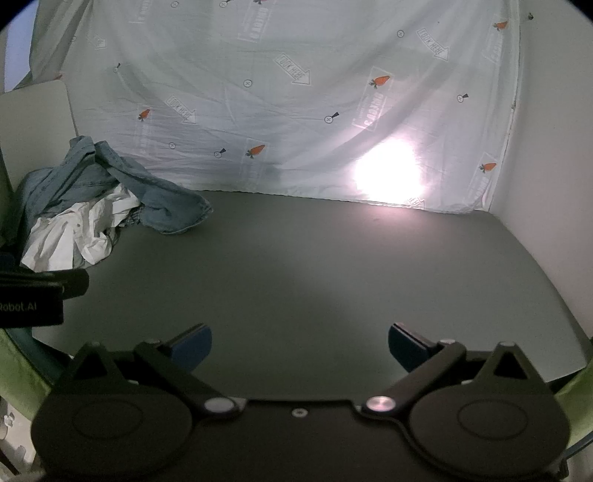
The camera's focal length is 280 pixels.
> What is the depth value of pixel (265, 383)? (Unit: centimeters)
33.8 centimeters
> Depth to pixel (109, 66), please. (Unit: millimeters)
654 millimeters
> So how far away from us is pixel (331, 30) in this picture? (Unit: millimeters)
567 millimeters
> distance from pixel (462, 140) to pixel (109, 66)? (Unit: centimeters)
129.0 centimeters
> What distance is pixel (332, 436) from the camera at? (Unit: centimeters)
4.7 centimeters
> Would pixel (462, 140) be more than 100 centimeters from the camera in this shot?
nope
